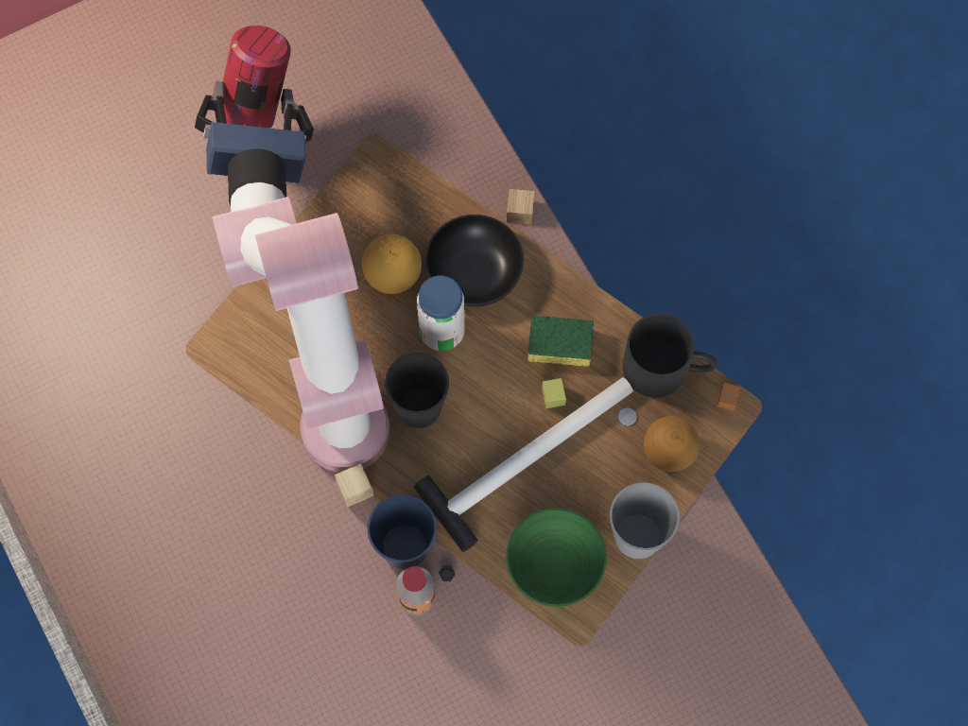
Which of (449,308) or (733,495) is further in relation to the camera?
(733,495)

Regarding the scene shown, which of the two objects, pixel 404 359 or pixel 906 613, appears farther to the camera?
pixel 906 613

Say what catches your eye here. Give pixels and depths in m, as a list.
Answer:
- mug [661,355]: 2.626 m
- cube [520,206]: 2.669 m

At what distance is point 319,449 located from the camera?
2.546 meters

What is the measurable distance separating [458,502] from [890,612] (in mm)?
1119

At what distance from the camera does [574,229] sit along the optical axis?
140.47 inches

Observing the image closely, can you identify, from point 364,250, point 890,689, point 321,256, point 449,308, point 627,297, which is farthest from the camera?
point 627,297

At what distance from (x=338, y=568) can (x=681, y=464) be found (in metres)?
0.477

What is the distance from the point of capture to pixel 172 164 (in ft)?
8.947

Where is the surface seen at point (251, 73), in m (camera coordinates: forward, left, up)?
(2.501, 0.306, 0.382)

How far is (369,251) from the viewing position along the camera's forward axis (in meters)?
2.610

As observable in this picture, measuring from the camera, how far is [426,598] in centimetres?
243.5

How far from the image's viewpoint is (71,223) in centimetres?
269.6

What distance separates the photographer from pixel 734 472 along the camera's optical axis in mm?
3410

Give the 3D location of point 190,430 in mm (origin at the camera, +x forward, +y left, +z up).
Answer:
(2593, 402, -92)

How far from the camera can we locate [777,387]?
3464 mm

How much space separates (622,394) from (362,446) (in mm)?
362

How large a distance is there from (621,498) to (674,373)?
0.613ft
